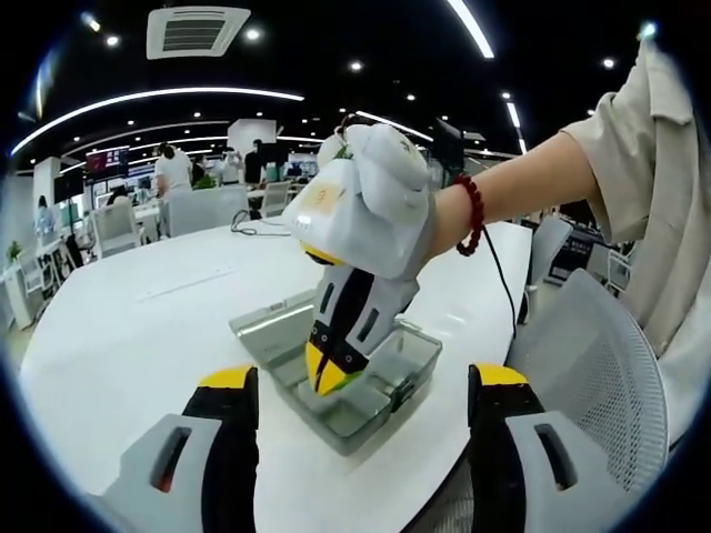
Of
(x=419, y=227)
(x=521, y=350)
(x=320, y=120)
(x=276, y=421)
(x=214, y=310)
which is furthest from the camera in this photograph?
(x=320, y=120)

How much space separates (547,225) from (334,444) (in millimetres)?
1648

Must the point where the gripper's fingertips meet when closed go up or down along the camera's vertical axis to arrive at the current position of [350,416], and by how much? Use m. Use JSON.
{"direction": "down", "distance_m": 0.092}

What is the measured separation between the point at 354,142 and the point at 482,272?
22.65 inches

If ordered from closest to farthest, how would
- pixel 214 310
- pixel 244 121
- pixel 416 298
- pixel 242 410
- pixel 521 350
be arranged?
pixel 242 410, pixel 521 350, pixel 214 310, pixel 416 298, pixel 244 121

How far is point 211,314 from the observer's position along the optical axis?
0.339 m

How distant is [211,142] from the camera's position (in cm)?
451.5

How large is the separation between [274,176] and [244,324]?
3.927 meters

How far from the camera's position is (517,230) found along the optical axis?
1248mm

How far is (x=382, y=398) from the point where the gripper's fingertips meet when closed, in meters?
0.137

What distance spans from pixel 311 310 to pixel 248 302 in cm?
14.3

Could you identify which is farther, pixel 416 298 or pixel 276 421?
pixel 416 298

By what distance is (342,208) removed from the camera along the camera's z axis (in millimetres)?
102

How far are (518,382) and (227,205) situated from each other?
4.250 ft

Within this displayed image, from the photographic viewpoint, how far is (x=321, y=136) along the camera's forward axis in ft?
17.488

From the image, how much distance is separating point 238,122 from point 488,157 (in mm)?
6116

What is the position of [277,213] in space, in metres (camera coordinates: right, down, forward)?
(-1.131, -0.701, 2.966)

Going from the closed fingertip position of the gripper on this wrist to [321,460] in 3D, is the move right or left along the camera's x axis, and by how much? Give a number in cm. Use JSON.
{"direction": "left", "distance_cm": 3.8}

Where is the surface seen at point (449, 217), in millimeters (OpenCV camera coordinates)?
(59, -33, 148)

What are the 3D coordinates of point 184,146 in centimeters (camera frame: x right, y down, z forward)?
(-455.2, -309.6, 417.4)

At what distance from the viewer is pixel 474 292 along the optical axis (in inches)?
18.06

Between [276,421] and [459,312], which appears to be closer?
[276,421]

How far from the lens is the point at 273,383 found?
0.230m

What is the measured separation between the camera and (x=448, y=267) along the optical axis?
1.943 ft

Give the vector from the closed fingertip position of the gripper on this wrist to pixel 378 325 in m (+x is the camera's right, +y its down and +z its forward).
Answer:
(0.008, -0.019, 0.036)

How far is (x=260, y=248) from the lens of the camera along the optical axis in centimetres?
67.8

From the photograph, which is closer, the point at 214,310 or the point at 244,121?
the point at 214,310
